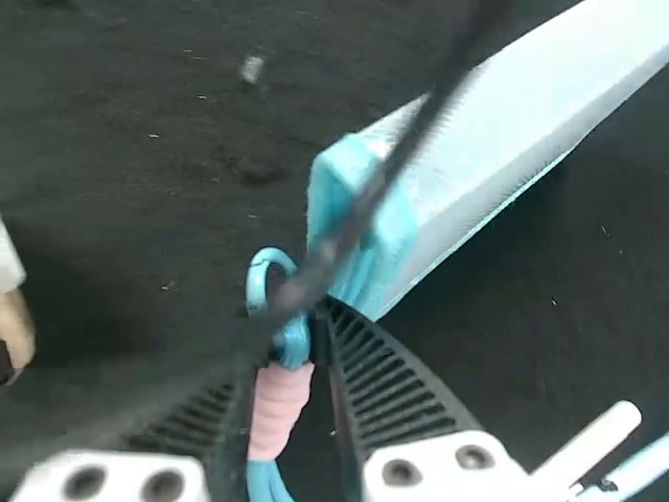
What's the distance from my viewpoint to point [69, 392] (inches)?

7.1

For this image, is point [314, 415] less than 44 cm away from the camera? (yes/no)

yes

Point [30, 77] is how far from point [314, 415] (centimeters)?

19.9

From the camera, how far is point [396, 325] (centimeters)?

21.8

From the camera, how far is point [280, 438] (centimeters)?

14.0

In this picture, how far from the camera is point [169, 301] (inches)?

7.8

